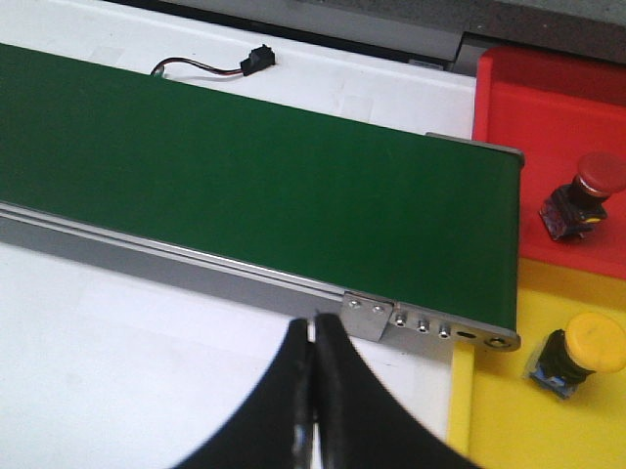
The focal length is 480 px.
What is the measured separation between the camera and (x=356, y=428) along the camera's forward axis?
69mm

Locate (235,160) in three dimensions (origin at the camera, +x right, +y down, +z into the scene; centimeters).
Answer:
(-5.7, -4.8, 36.8)

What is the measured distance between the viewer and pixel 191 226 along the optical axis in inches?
13.17

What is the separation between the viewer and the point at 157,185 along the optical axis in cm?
35.2

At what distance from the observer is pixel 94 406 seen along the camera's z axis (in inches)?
13.18

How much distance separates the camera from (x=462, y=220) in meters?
0.346

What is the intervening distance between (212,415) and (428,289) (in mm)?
171

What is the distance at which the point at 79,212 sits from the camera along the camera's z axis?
33.6cm

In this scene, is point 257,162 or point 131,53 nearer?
point 257,162

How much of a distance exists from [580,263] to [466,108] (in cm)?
20.2

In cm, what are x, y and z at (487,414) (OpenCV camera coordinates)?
(12.4, 13.4, 34.0)

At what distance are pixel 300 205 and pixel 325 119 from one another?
0.087 meters

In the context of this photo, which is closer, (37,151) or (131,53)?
(37,151)

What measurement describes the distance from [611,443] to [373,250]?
211mm

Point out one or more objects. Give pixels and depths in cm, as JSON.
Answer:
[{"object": "yellow tray", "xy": [509, 421], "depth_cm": 33.8}, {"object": "red button", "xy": [586, 191], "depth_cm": 37.0}, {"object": "yellow button", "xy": [580, 354], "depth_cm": 29.2}, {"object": "red tray", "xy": [548, 97], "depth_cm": 51.9}]

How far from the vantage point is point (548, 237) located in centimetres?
41.8

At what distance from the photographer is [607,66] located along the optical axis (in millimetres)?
490

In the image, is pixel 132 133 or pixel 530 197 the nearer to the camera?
pixel 132 133
